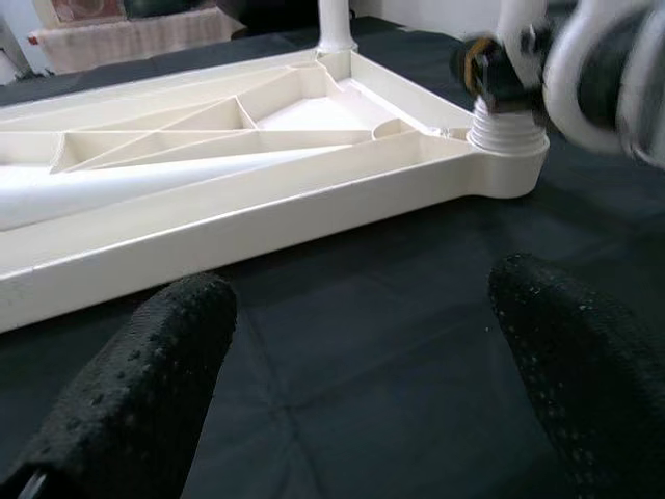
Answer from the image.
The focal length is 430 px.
Input: Has the point at (501, 28) got more than 16 centimetres of space between it and the camera? (yes/no)
Output: Yes
Input: Please report the distance between the lens and the point at (383, 472).
Output: About 15.1 centimetres
Input: Could you figure out which of the point at (452, 365) and the point at (179, 211) is farther away?
Output: The point at (179, 211)
Input: Which of these two is further from the camera: the point at (380, 180), the point at (300, 355)?
Output: The point at (380, 180)
